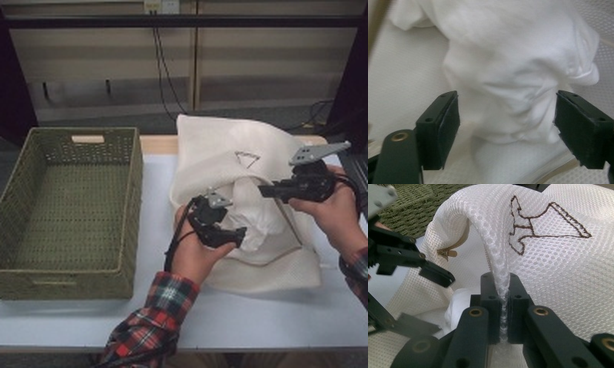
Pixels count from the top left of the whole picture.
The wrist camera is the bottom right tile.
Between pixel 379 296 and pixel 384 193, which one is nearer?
pixel 384 193

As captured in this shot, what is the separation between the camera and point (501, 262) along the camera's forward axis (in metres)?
0.089

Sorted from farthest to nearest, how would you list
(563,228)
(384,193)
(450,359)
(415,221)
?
(415,221), (563,228), (384,193), (450,359)

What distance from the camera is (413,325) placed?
15.3cm

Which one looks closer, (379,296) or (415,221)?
(379,296)

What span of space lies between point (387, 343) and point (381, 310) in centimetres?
6.3

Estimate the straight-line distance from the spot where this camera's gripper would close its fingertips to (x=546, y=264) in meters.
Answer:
0.039

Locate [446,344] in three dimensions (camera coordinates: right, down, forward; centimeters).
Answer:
(-1.6, 2.5, 6.0)

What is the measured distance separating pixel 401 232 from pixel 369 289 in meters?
0.117

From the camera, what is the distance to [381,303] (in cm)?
24.1

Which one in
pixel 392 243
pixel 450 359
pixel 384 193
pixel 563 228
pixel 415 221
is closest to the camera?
pixel 450 359

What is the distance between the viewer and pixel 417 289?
202mm

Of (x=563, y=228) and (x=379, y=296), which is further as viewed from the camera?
(x=379, y=296)

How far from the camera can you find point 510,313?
0.082 m

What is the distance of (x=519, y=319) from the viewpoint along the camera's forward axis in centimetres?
8.0

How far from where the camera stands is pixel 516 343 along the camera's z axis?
0.272ft

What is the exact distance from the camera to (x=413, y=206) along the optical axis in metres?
0.289

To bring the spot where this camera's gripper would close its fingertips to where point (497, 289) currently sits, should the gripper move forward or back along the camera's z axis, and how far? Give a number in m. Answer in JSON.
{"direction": "back", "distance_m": 0.024}

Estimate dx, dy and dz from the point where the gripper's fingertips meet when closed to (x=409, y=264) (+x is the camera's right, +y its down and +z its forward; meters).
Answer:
(-0.091, -0.019, 0.064)

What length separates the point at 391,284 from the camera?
0.262 m

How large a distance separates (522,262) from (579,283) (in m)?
0.051

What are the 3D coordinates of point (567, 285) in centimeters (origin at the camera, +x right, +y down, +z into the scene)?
(5.7, 0.7, 12.8)

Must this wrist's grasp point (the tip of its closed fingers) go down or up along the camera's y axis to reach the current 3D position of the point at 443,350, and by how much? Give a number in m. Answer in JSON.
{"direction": "down", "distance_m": 0.019}

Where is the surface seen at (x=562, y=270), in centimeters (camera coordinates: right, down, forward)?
(5.4, -0.4, 13.0)

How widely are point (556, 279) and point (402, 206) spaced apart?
28.1cm

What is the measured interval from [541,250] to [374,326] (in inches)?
5.62

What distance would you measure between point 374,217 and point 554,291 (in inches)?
5.32
